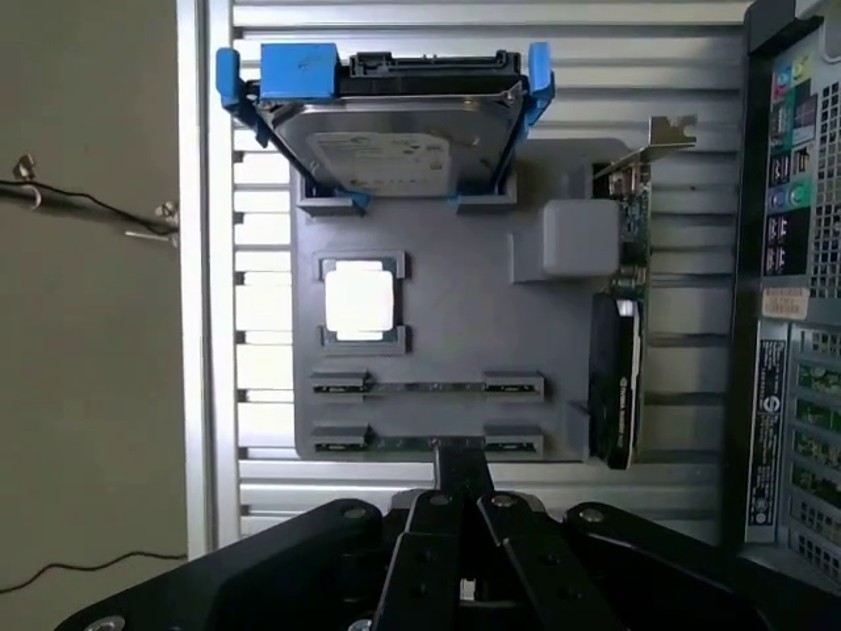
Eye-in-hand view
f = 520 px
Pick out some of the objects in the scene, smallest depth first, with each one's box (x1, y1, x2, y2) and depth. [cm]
- gray plastic block: [511, 200, 620, 283]; 19.4 cm
- hard drive: [217, 43, 555, 199]; 20.0 cm
- green expansion card: [589, 117, 696, 469]; 26.5 cm
- gray plastic block: [455, 171, 518, 214]; 29.3 cm
- gray plastic block: [293, 174, 365, 217]; 30.2 cm
- gray plastic block: [306, 371, 369, 404]; 32.1 cm

